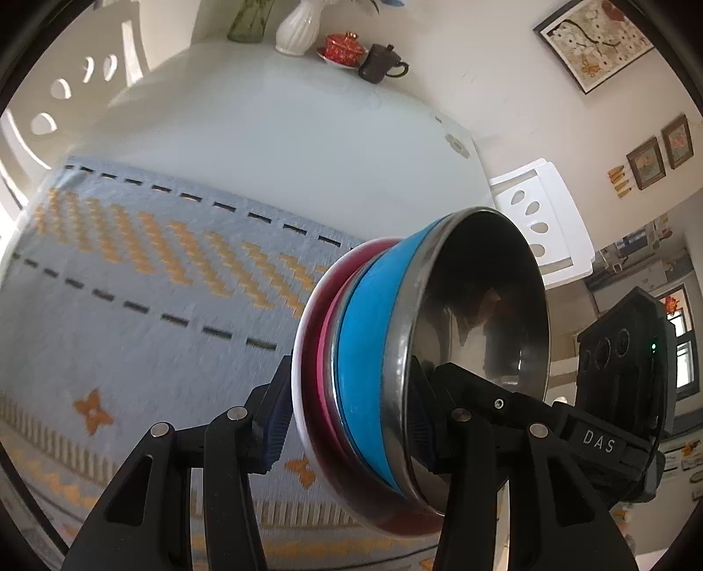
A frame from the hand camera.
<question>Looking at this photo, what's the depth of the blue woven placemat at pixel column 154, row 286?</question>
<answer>7.3 inches.</answer>
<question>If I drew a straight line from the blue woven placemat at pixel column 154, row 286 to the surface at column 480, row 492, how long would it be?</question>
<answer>9.7 inches.</answer>
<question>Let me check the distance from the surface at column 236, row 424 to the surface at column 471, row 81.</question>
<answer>32.2 inches.</answer>
